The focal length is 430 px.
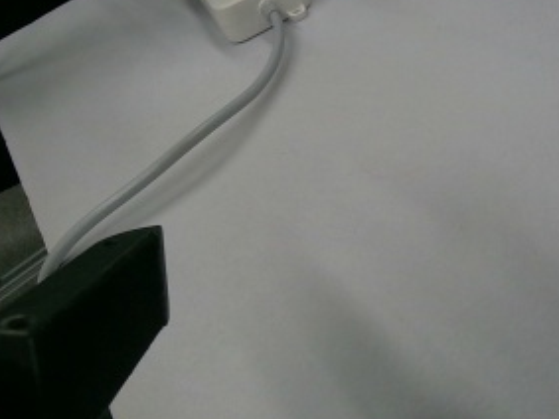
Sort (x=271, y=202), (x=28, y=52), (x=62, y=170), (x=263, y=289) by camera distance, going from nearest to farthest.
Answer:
1. (x=263, y=289)
2. (x=271, y=202)
3. (x=62, y=170)
4. (x=28, y=52)

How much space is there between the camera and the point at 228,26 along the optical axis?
304mm

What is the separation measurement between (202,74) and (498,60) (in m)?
0.193

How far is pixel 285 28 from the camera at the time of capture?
0.996 feet

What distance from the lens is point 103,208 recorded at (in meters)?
0.239

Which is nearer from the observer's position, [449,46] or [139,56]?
[449,46]

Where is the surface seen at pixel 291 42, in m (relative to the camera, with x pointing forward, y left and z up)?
(0.291, -0.009, 0.113)

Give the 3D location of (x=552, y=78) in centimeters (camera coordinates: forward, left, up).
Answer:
(19.1, -13.1, 6.3)

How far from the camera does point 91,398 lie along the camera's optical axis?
7.2cm

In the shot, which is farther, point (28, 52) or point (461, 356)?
point (28, 52)

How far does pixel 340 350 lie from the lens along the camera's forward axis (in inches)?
6.19

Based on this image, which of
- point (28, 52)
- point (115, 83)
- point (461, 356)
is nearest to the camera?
point (461, 356)

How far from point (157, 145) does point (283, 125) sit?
85 millimetres

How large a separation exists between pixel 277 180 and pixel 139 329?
0.143m

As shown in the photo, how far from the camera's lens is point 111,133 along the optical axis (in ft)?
0.996

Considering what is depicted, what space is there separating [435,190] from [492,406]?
8.8cm

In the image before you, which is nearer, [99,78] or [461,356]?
[461,356]

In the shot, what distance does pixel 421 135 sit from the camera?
0.201 m

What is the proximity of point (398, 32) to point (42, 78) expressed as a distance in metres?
0.313

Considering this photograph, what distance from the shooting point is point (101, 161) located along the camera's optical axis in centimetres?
28.8

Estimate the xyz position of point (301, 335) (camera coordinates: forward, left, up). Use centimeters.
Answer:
(16.7, -0.9, -4.9)

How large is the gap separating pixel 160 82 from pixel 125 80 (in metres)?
0.038

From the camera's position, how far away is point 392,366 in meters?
0.147
